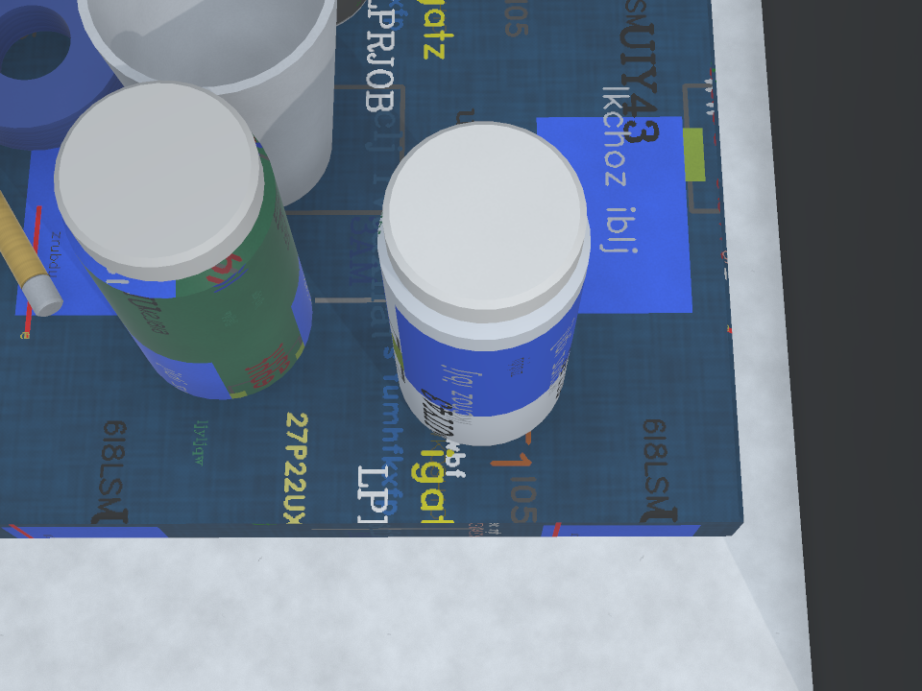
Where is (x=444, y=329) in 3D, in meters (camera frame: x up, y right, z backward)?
(0.004, -0.005, -0.405)

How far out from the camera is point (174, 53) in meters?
0.526

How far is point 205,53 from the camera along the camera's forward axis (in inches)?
21.26

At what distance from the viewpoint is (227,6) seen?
52.3 cm

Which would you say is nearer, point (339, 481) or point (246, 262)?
point (246, 262)

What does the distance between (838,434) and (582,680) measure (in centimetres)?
33.8

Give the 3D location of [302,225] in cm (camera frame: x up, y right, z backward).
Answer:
(4.5, -6.0, -55.0)

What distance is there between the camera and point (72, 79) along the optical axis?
1.800 ft

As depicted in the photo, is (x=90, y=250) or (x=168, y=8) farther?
(x=168, y=8)

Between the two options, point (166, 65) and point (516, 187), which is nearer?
point (516, 187)

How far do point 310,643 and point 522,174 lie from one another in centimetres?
106.5

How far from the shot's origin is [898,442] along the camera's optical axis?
110.4cm

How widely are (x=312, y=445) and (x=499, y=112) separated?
0.148 meters

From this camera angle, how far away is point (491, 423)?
48.9cm

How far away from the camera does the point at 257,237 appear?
1.402ft

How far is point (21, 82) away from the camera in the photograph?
54.8cm

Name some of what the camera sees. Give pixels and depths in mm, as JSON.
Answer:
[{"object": "jar", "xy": [185, 236], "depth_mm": 408}]

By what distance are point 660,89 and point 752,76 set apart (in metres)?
1.063
